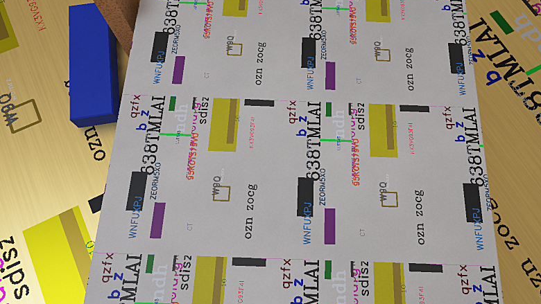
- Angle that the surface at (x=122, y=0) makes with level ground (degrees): 90
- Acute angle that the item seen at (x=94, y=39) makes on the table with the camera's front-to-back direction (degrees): 4
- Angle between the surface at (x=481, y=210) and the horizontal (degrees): 0
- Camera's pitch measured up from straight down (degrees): 20
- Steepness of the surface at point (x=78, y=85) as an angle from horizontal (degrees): 0
